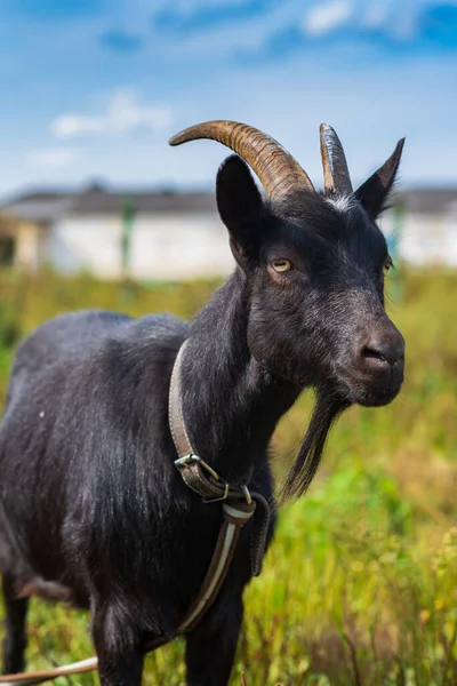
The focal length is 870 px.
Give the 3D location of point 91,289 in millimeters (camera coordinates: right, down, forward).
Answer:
(-1934, -752, 12391)

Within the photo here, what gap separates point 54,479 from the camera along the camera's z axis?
338 cm

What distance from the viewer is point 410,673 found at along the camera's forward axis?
12.2 ft

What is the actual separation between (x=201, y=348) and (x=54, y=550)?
1106mm

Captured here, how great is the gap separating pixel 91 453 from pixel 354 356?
1.13 m

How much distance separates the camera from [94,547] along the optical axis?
10.0 ft

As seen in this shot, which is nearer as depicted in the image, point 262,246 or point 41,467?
point 262,246

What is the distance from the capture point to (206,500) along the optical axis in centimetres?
291

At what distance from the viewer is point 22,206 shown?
42.3 m

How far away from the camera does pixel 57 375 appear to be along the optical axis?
3.69m

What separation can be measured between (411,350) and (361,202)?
7.14 m

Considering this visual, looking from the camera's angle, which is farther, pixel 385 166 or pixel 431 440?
pixel 431 440

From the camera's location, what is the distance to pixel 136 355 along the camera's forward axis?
3219mm

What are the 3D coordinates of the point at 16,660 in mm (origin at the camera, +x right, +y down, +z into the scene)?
(-1032, 1544, 4262)

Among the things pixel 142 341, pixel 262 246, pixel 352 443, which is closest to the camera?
pixel 262 246

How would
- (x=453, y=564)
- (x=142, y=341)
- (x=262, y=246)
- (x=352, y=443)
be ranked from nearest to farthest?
(x=262, y=246) → (x=142, y=341) → (x=453, y=564) → (x=352, y=443)

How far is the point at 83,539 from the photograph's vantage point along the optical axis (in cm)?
308

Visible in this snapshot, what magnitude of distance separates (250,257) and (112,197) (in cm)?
2986

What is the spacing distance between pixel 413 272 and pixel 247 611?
27.2 feet

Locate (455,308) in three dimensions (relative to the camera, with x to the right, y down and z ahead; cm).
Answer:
(278, -43, 1073)

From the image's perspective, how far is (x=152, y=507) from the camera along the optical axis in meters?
2.95

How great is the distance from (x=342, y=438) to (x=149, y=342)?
544 cm

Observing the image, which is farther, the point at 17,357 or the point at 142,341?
the point at 17,357
